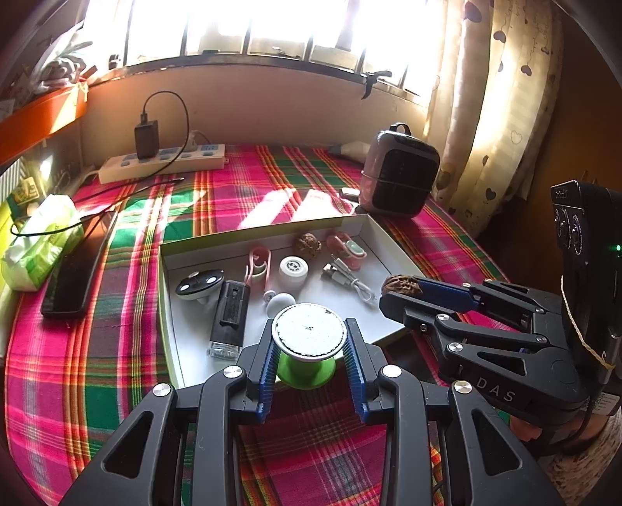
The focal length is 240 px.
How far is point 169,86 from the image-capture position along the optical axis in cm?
33.3

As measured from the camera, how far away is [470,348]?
3.46 inches

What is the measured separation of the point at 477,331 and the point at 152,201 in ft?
1.269

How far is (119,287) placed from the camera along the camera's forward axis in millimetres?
185

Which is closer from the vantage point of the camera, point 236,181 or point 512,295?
point 512,295

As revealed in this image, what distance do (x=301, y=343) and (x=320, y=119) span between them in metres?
0.562

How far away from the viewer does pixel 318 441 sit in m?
0.138

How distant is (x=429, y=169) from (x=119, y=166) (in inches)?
20.63

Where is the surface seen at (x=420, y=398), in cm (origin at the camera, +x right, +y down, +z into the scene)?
(3.5, 4.3, 6.2)

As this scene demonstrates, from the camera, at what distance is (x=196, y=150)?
1.231 feet

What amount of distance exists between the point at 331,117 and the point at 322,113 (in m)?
0.026

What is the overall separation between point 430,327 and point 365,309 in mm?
110

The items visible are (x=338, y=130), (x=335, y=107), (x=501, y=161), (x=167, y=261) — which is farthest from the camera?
(x=501, y=161)

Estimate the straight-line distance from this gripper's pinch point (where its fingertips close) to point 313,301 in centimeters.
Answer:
9.4

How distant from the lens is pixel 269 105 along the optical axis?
45.1cm

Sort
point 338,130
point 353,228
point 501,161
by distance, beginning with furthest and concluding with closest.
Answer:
1. point 501,161
2. point 338,130
3. point 353,228

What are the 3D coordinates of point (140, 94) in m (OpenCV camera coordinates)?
(-0.363, -0.361, 0.311)

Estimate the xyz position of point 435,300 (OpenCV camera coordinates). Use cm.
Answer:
(9.3, 2.7, 16.0)

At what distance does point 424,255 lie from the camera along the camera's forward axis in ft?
1.053

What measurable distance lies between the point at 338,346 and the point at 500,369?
0.075 meters

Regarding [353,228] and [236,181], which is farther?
[236,181]

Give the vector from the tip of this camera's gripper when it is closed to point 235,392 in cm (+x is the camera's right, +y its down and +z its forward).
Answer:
(-2.6, 0.9, -6.0)

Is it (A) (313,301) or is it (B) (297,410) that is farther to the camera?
(A) (313,301)

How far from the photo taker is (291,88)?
0.435 m

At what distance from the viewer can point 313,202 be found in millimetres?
354

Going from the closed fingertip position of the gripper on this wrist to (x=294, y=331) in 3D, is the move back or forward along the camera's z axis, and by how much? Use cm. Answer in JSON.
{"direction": "back", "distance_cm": 2.5}

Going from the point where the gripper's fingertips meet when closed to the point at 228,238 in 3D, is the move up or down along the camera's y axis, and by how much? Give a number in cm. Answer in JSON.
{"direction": "up", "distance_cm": 6.0}
